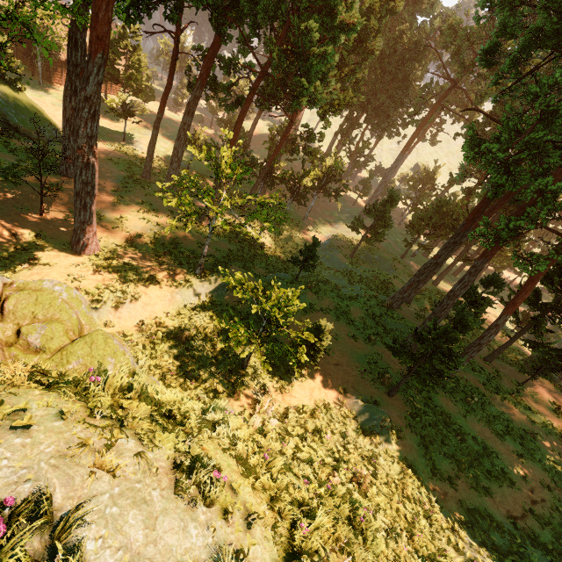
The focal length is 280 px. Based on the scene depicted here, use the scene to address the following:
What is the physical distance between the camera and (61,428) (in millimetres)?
2479

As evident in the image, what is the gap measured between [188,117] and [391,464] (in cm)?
2630

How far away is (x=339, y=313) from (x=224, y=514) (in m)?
17.7

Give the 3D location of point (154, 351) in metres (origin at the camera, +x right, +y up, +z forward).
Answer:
(-5.61, -3.13, 12.43)

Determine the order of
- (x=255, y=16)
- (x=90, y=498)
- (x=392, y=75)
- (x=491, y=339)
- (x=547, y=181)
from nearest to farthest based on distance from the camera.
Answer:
(x=90, y=498) < (x=547, y=181) < (x=491, y=339) < (x=255, y=16) < (x=392, y=75)

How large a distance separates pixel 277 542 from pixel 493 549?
12.5 m

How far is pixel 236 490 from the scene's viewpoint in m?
3.02

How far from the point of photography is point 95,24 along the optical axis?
1047cm

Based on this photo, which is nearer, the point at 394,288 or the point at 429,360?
the point at 429,360

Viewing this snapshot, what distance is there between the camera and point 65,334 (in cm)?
565

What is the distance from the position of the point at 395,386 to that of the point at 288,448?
998 cm

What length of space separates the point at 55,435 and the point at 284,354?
13.3 meters

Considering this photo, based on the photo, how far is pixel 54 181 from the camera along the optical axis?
63.2 ft

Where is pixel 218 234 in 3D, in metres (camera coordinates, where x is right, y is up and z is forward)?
(-5.22, 3.91, 23.36)

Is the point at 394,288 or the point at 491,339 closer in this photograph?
the point at 491,339

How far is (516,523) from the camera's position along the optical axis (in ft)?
38.9

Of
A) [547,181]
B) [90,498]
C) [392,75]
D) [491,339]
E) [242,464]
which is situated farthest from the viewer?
[392,75]

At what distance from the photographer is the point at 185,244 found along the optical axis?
19.6 metres

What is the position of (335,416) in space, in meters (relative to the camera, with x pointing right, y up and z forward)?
(2.52, -6.34, 13.12)

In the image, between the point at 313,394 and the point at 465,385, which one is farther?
the point at 465,385

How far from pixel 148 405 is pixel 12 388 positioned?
4.36ft

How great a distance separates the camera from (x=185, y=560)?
7.25 ft

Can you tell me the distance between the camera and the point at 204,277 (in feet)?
55.5
